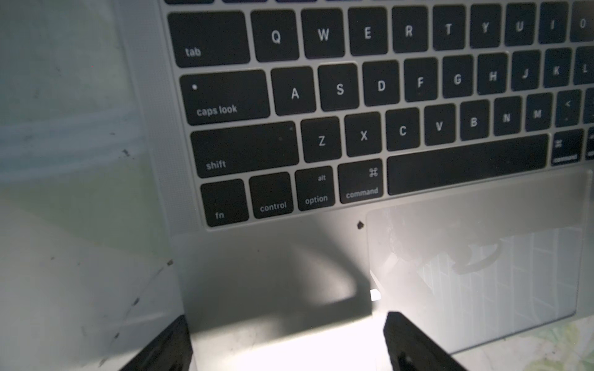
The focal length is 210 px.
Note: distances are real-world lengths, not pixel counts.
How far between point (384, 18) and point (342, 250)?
0.09 metres

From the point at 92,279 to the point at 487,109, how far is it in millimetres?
191

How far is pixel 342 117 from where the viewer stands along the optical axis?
0.288 ft

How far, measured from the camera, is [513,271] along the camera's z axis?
11.9 centimetres

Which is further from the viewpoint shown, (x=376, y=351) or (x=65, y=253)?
(x=376, y=351)

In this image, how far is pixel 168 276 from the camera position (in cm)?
9.1

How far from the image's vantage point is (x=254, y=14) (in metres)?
0.08

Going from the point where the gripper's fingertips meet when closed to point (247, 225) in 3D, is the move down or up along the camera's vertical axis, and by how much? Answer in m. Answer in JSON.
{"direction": "up", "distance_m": 0.040}

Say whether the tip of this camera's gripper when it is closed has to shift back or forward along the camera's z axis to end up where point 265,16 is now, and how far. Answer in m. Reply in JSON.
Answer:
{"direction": "back", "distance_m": 0.018}

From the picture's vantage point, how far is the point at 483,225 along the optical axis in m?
0.11

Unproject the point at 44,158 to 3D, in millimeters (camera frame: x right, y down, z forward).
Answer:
(-94, -15, 79)

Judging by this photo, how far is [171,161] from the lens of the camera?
8.2 centimetres

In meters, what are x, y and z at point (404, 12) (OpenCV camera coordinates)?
(0.047, -0.072, 0.085)

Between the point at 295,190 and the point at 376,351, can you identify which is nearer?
the point at 295,190

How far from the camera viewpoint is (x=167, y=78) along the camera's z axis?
0.254 feet

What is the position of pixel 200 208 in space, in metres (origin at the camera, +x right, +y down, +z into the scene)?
(-0.037, 0.004, 0.086)

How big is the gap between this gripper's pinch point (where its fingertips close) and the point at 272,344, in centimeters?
1.8

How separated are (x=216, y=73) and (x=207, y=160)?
3.1cm

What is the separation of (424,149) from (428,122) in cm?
1.1

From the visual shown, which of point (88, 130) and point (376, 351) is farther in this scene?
point (376, 351)

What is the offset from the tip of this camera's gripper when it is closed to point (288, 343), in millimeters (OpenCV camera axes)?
(-1, 15, 7)

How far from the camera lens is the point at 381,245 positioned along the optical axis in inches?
4.01

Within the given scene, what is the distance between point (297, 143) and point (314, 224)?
0.112 feet

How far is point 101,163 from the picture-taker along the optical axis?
0.270ft

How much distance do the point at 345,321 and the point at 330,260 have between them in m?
0.03
